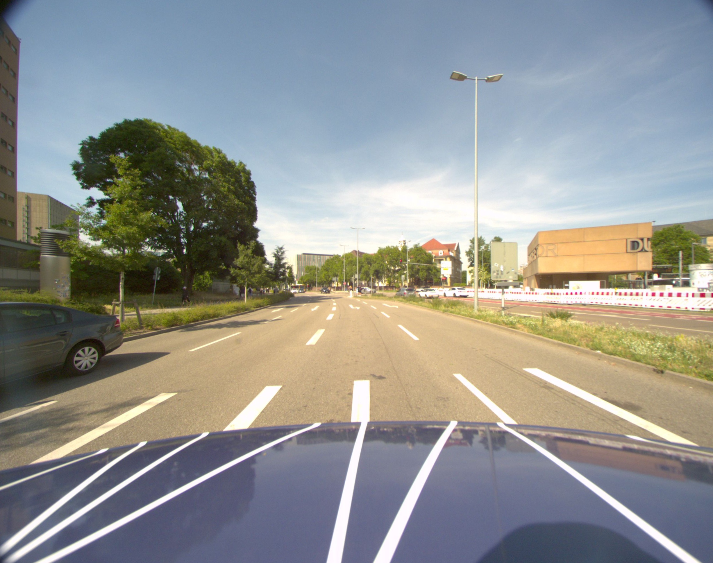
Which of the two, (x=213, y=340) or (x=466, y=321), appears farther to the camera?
(x=466, y=321)

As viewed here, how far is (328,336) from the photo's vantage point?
9.17 metres

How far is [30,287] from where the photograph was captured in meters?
21.6

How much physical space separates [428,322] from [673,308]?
46.4 feet

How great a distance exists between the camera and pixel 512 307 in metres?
20.0

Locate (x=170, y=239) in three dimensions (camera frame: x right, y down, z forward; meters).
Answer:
(-17.95, -3.97, 26.36)

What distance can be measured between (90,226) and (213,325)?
605 centimetres

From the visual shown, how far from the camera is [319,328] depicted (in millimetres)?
11124

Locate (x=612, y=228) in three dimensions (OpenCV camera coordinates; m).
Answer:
(25.86, -5.28, 26.08)

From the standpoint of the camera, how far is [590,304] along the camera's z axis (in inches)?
756

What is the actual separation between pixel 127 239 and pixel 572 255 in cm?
3581

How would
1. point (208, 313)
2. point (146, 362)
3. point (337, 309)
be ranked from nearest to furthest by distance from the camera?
1. point (146, 362)
2. point (208, 313)
3. point (337, 309)

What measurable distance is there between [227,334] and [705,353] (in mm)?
13354

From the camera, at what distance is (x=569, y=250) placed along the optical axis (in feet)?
91.0

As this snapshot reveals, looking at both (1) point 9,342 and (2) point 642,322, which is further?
(2) point 642,322

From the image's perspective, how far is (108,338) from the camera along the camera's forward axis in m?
5.72

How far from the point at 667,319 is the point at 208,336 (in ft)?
64.8

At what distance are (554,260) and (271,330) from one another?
30872mm

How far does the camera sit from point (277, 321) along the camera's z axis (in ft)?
46.1

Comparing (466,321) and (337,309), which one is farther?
(337,309)

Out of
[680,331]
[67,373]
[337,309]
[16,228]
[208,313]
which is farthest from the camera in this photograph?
[16,228]

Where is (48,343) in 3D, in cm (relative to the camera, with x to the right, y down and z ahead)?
(-521, 107, 462)

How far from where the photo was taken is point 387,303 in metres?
25.2
